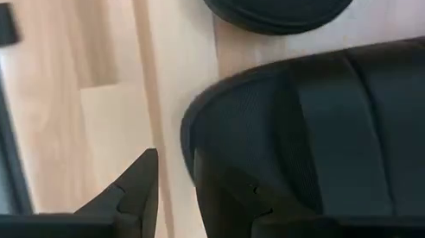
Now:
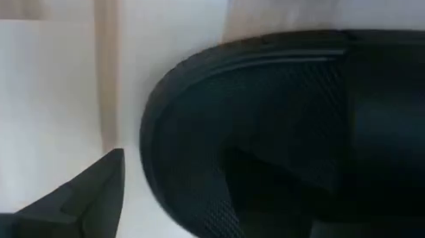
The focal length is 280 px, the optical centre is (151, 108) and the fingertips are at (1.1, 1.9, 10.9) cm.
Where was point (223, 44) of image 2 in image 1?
[219, 78]
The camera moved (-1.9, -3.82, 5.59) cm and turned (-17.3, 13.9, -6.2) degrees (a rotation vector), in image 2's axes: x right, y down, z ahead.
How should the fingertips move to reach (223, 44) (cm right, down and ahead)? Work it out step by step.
Match in image 1: (219, 78)
Lens distortion: small
With the camera's turn undone = (219, 78) rotated by (17.3, -13.9, 6.2) degrees = (160, -7)
Shift in x = 160 - 223 = -63 px
Pixels from centre = 160 - 151 = 9 px
Depth = (focal length × move right - pixels from centre × move ahead) / shift = (280 × (-1.9) - 9 × 5.59) / (-63) = (-532 - 50.31) / (-63) = -582.31 / (-63) = 9.2 cm
Right of the camera = (x - centre x) × depth / focal length = (223 - 151) × 9.2 / 280 = 2.4 cm
Down from the camera = (y - centre y) × depth / focal length = (44 - 108) × 9.2 / 280 = -2.1 cm
From the fingertips = (right, down, depth) - fingertips = (2.4, -2.1, 9.2) - (1.1, 1.9, 10.9) = (1.3, -4.0, -1.7) cm
Would closing now pinch that exact spot? no
